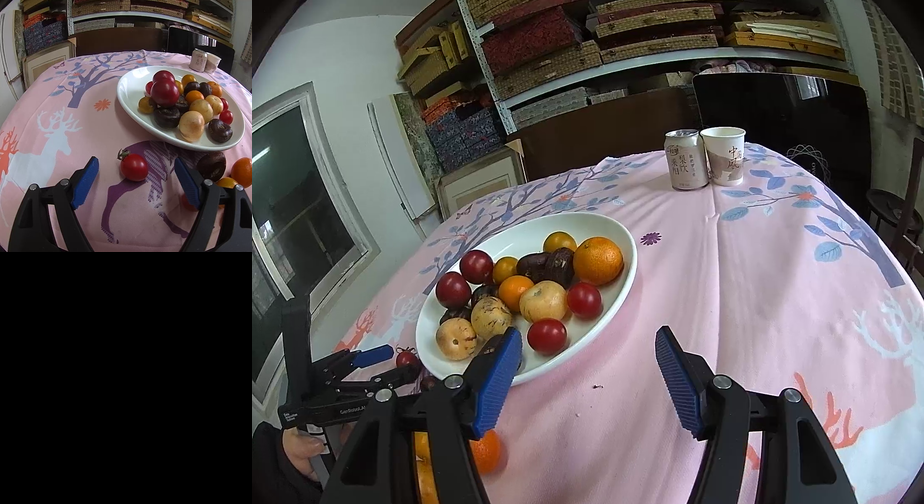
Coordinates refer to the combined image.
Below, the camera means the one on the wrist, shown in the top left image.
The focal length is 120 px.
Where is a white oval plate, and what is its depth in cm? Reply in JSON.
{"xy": [130, 91], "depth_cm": 21.7}
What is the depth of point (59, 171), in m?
0.122
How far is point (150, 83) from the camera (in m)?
0.212
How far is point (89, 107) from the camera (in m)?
0.207
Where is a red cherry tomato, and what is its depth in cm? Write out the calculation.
Location: (134, 167)
Opposite edges: (120, 161), (148, 172)
Apparent size = √((148 − 120)² + (172 − 161)²) = 30 px
Real size ≈ 3.1 cm
Depth = focal length × real size / apparent size = 120 × 3.1 / 30 = 12.4 cm
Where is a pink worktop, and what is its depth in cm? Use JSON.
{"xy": [99, 132], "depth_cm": 17.1}
